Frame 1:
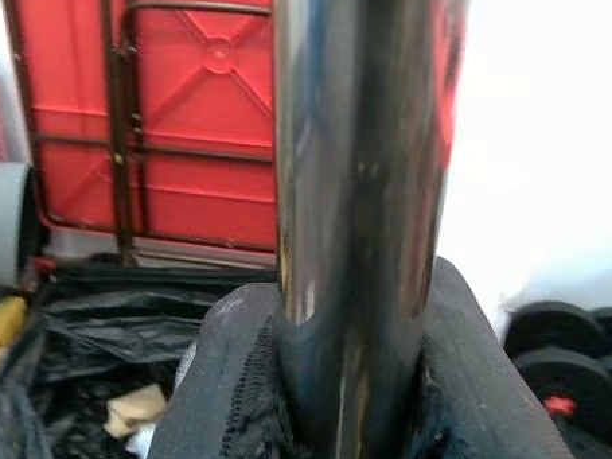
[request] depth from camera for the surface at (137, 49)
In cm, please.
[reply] About 104.1 centimetres from the camera.
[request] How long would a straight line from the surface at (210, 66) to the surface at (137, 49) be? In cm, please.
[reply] Around 14.6 centimetres, point to point.
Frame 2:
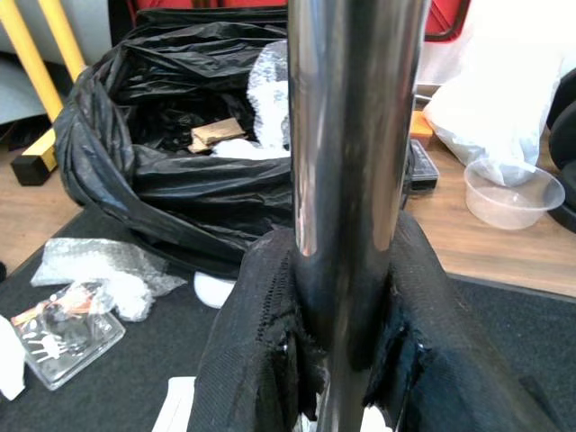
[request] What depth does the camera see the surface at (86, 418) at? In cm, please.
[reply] Depth: 42.4 centimetres.
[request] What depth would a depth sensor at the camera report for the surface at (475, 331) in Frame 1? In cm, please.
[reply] The camera is 7.4 centimetres from the surface at (475, 331) in Frame 1.
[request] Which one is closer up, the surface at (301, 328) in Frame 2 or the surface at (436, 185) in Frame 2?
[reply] The surface at (301, 328) in Frame 2 sits closer.
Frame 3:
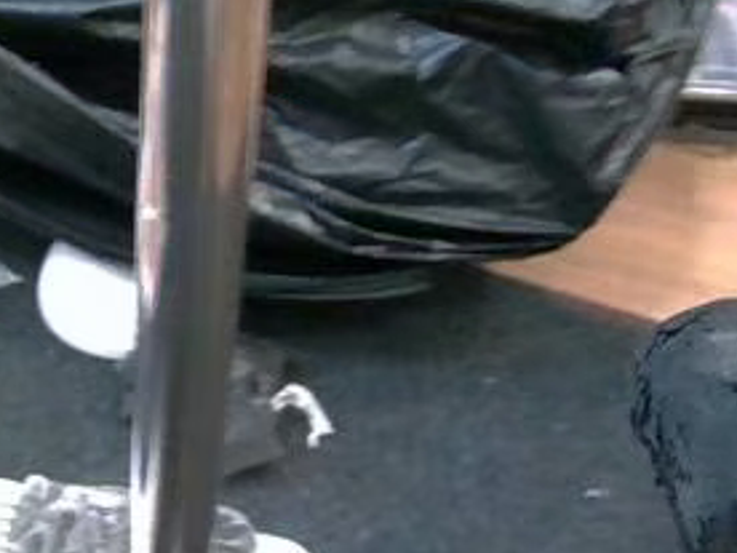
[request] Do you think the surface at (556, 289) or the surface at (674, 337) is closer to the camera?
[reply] Looks like the surface at (674, 337).
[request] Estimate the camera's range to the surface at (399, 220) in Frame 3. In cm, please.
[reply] 50.4 centimetres.
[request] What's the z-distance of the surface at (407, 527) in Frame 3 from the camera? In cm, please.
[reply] Close to 49.0 centimetres.
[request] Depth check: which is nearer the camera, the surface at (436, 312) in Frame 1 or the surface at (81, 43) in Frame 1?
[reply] The surface at (436, 312) in Frame 1 is closer to the camera.
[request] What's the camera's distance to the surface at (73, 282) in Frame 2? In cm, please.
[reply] Around 56.6 centimetres.
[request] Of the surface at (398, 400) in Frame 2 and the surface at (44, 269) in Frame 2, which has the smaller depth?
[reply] It's the surface at (398, 400) in Frame 2.
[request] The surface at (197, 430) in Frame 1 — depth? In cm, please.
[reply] Approximately 6.0 centimetres.
